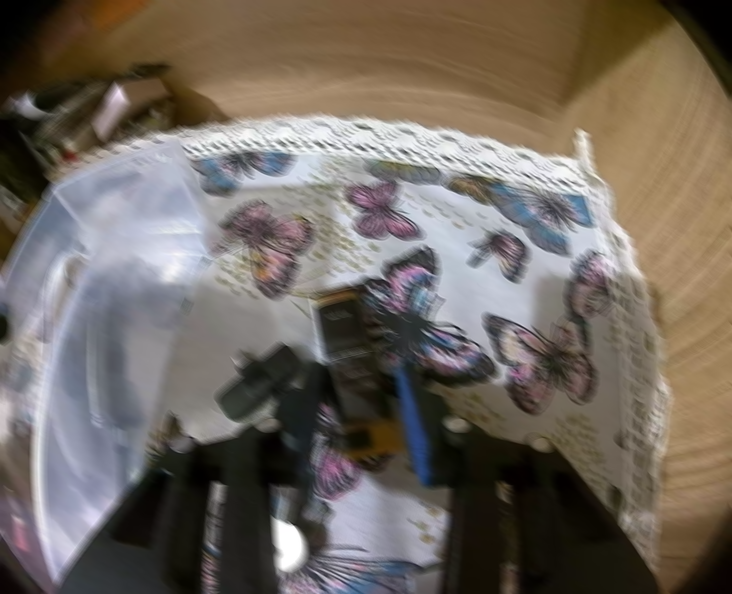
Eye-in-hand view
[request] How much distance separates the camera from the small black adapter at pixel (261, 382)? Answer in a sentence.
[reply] In this image, the depth of the small black adapter at pixel (261, 382) is roughly 4.8 inches.
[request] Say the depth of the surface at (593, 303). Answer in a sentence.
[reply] The camera is separated from the surface at (593, 303) by 5.3 inches.
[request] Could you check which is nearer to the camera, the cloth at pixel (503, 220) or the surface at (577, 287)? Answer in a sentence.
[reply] In the depth comparison of the cloth at pixel (503, 220) and the surface at (577, 287), the closer one is the surface at (577, 287).
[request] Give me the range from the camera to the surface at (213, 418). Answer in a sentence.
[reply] The surface at (213, 418) lies at roughly 4.5 inches from the camera.
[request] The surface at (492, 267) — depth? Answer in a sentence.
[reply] The picture puts the surface at (492, 267) at a depth of 5.9 inches.
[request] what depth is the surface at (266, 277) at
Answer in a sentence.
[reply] The surface at (266, 277) appears at a camera distance of 5.9 inches.
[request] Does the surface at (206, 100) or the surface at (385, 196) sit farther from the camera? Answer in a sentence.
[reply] Between the surface at (206, 100) and the surface at (385, 196), the one lying at greater depth is the surface at (206, 100).
